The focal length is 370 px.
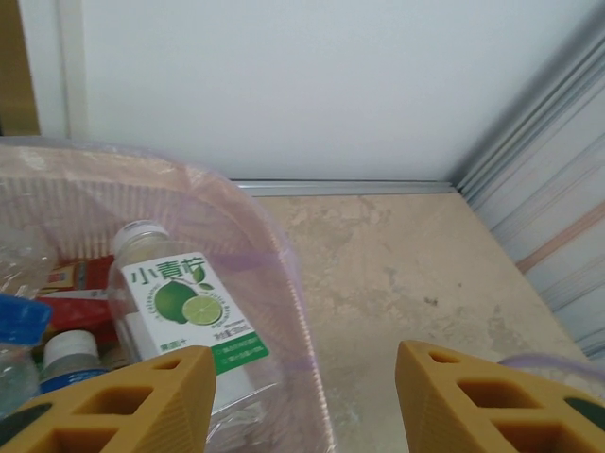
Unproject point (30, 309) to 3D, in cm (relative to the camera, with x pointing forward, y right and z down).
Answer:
(17.8, -13.1, 4.1)

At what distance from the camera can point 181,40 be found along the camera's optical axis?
520 millimetres

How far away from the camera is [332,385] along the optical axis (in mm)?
508

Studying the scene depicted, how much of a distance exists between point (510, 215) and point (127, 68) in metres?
0.909

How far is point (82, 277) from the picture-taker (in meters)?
0.262

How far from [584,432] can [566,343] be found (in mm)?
887

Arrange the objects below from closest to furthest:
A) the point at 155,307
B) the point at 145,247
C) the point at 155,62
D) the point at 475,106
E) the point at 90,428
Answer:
1. the point at 90,428
2. the point at 155,307
3. the point at 145,247
4. the point at 155,62
5. the point at 475,106

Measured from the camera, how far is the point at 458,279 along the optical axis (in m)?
0.751

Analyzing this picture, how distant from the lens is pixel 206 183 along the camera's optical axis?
242 mm

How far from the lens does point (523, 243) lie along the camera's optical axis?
2.985ft

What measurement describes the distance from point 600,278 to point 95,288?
94.2cm

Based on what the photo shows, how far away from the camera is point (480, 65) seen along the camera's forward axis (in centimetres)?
76.4

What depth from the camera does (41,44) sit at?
466mm

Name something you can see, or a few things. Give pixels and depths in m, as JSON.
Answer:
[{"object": "lime label", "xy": [180, 301], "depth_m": 0.214}, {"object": "white cap", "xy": [68, 350], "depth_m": 0.236}]

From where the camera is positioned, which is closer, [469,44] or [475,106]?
[469,44]

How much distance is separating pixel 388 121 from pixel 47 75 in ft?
2.020

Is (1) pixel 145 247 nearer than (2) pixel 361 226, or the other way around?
(1) pixel 145 247

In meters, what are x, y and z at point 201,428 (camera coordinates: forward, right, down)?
(0.084, -0.022, 0.047)
